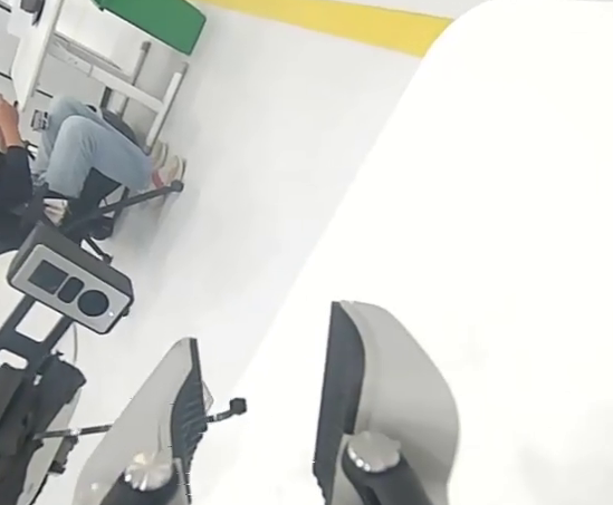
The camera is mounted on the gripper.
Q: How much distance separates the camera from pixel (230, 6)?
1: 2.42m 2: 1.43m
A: 1
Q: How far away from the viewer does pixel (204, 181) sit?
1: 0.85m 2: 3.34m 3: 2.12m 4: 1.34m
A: 3
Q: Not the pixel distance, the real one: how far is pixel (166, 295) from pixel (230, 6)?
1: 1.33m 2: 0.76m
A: 1
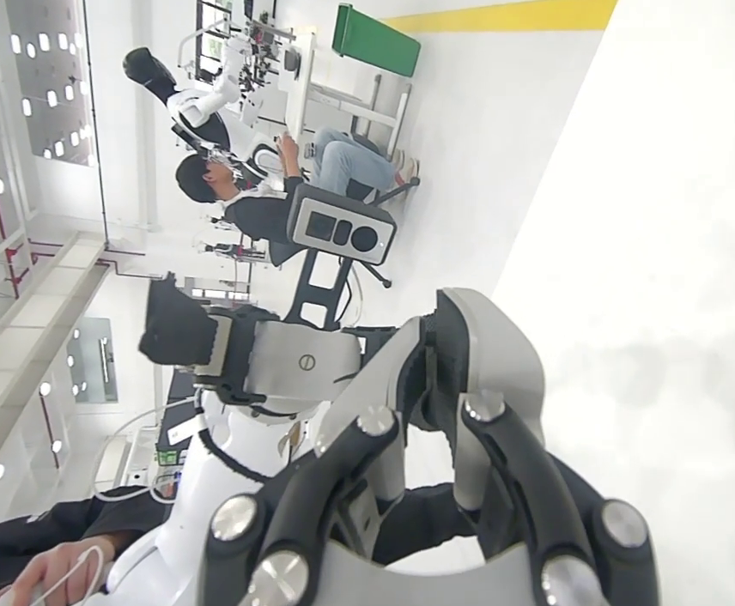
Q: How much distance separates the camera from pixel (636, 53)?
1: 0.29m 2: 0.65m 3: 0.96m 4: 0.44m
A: 1
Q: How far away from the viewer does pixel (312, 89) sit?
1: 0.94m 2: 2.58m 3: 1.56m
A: 2
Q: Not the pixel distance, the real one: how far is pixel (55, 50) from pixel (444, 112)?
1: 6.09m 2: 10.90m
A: 1
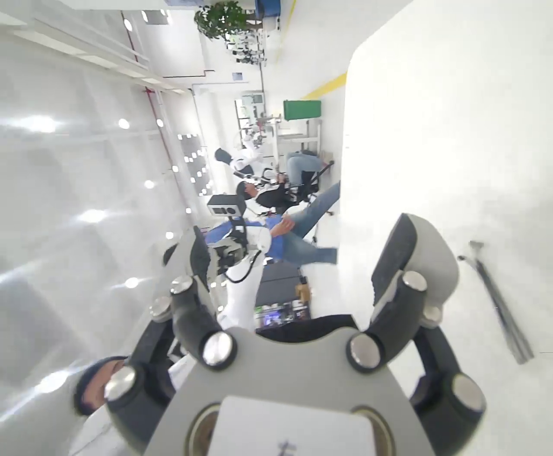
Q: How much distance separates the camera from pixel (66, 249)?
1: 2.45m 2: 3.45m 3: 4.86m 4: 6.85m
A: 2
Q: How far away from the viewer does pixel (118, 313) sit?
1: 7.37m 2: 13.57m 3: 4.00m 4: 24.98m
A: 3
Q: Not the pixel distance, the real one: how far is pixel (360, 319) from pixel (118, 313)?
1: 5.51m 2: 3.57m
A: 1
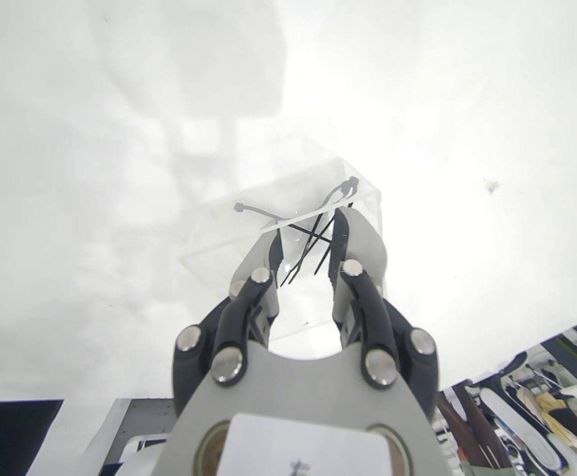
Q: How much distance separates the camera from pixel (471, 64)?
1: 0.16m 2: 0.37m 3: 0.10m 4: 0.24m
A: 3
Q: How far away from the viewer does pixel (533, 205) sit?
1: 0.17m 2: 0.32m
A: 1
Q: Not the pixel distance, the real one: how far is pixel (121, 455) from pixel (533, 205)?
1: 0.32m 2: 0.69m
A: 2
